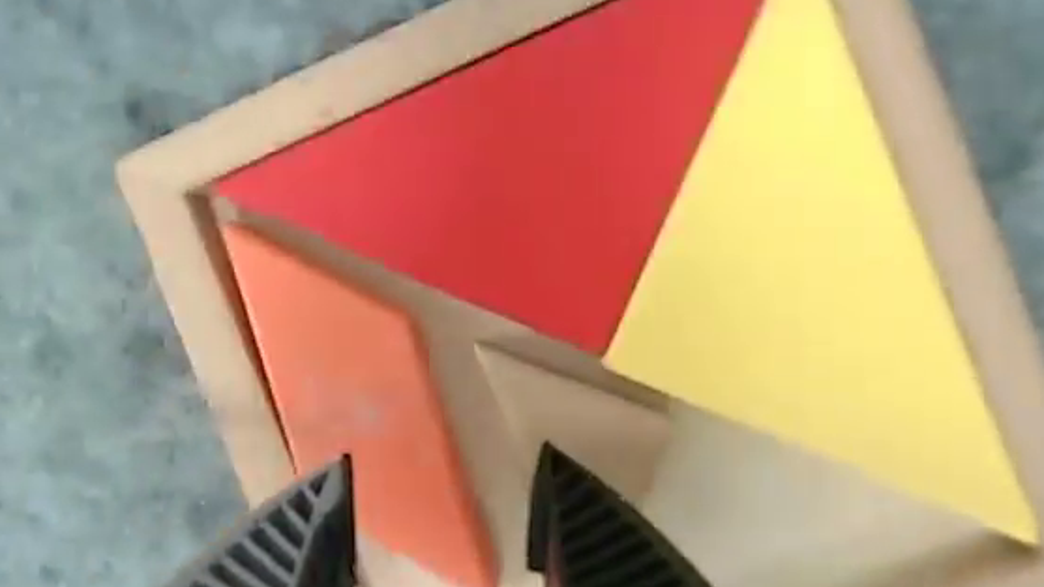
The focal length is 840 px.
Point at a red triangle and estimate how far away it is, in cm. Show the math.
Location: (538, 173)
Edge pixels: (498, 53), (618, 317)
Size in pixels = √((618 − 498)² + (317 − 53)²) = 290 px
Actual size ≈ 4.6 cm
Depth = focal length × actual size ÷ size in pixels = 840 × 4.6 ÷ 290 = 13.3 cm
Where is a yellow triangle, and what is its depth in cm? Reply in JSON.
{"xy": [801, 265], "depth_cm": 13.2}
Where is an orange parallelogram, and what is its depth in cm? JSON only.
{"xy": [360, 406], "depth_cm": 14.4}
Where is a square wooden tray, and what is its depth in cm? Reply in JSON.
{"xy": [173, 237], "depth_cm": 14.6}
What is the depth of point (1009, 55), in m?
0.133
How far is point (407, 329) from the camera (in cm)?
14.2
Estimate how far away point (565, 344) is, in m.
0.143
